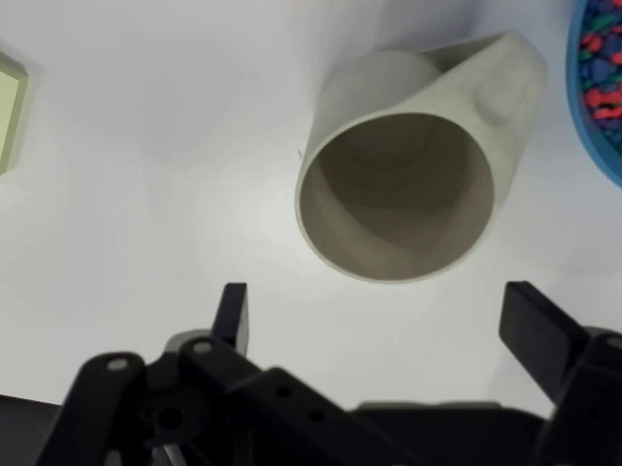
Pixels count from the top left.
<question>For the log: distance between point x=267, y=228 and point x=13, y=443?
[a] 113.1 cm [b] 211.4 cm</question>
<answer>[a] 113.1 cm</answer>
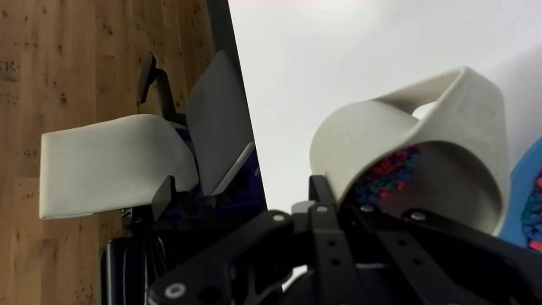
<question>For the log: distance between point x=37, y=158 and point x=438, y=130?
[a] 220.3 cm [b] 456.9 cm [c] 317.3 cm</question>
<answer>[a] 220.3 cm</answer>
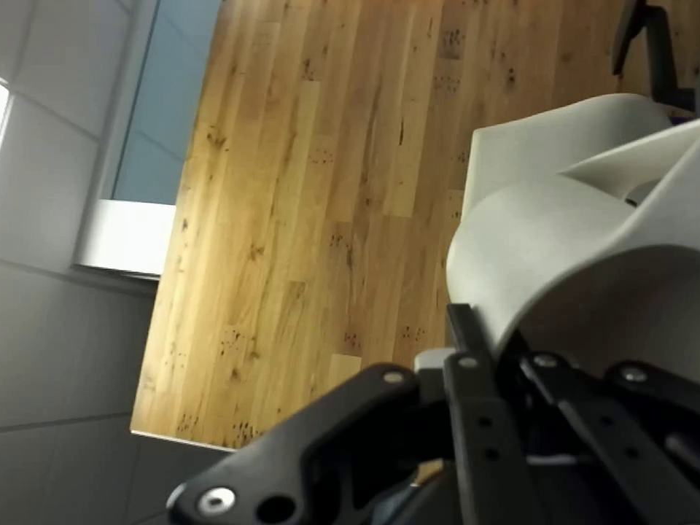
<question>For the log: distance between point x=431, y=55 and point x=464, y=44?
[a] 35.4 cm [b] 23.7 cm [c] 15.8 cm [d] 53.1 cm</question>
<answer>[c] 15.8 cm</answer>
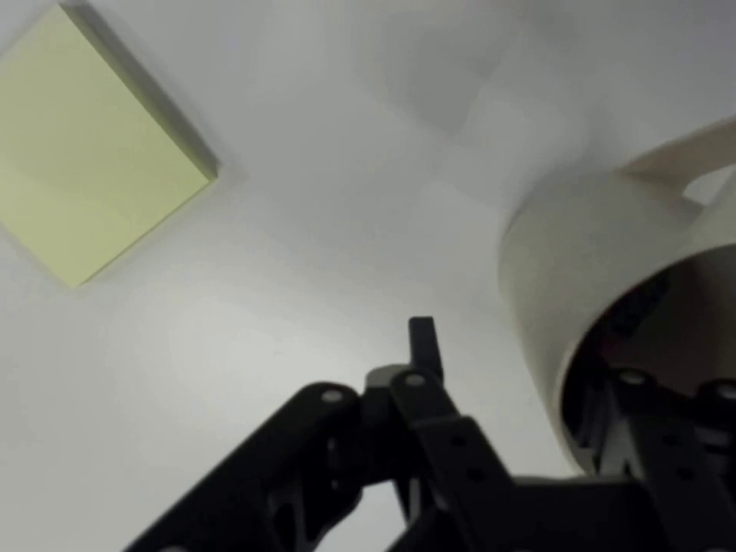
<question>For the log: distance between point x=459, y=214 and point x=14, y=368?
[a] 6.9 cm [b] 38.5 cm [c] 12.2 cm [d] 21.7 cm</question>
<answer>[d] 21.7 cm</answer>
